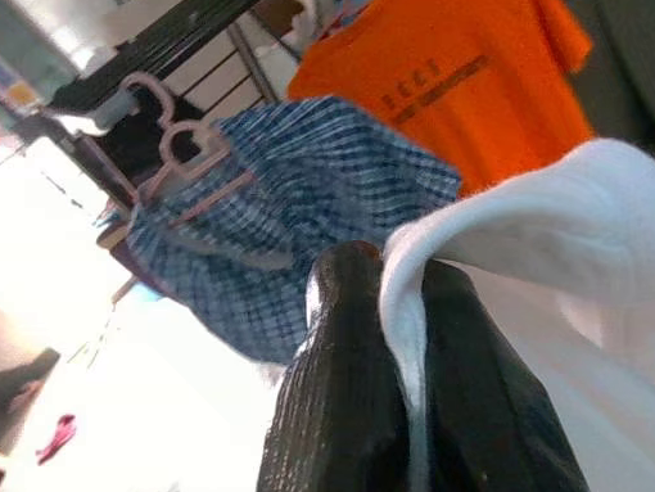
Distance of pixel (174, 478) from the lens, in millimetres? Roughly 1434 millimetres.
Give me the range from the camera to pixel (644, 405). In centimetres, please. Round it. Roughly 10 centimetres.
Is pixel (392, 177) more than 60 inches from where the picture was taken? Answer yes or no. No.
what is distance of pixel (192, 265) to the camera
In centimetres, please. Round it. Roughly 76 centimetres.
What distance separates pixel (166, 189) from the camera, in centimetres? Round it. Roughly 74 centimetres.
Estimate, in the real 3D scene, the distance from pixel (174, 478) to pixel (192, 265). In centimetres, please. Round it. Roughly 93 centimetres.
